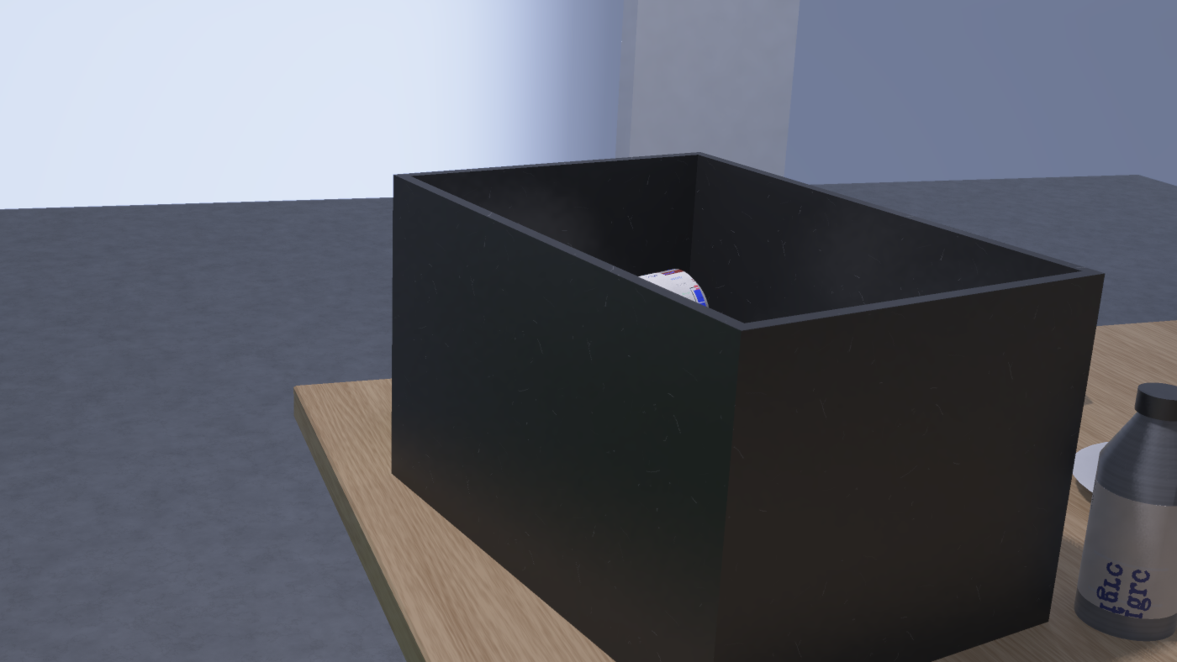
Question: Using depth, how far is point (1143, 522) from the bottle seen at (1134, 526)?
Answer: I'd say 0.006 meters.

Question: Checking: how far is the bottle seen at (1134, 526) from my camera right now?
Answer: It's roughly 0.834 meters from the lens.

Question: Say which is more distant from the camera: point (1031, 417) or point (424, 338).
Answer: Farther: point (424, 338)

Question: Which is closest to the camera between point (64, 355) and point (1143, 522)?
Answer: It looks like point (1143, 522) is nearer.

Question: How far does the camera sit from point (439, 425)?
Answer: Close to 0.958 meters.

